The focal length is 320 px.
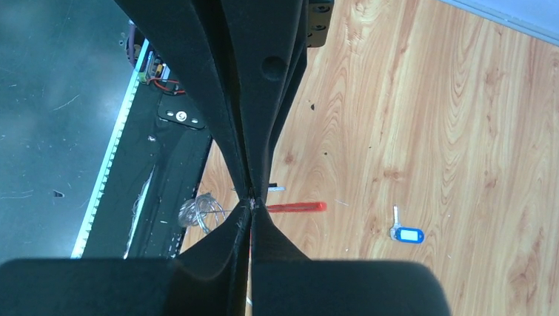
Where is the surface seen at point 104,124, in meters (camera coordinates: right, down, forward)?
(-0.241, -0.046, 0.425)

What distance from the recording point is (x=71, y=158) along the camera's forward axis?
0.412 metres

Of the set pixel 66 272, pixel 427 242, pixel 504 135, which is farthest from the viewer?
pixel 504 135

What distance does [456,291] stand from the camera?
0.513 m

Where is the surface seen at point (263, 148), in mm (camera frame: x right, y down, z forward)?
(-6, -4, 122)

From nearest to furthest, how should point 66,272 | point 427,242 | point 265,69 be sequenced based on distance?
point 66,272, point 265,69, point 427,242

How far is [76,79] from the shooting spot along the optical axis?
424 millimetres

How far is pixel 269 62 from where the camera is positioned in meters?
0.094

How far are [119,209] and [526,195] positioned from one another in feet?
2.146

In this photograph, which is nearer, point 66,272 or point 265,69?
point 66,272

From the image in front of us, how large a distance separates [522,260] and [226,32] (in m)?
0.651

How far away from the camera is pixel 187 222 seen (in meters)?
0.436

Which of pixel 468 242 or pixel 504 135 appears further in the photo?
pixel 504 135

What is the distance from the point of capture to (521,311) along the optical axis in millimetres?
534

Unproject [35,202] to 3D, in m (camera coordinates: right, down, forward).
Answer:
(-0.318, 0.058, 0.397)

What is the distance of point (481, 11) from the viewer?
0.594 metres

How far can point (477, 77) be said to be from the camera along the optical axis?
0.565m

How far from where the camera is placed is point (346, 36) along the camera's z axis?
520 millimetres

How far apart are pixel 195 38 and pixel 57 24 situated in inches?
18.51

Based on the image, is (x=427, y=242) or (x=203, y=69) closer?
(x=203, y=69)

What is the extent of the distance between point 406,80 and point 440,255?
0.288 m

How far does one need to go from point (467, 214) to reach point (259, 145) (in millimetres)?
527

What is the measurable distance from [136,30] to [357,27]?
0.342m
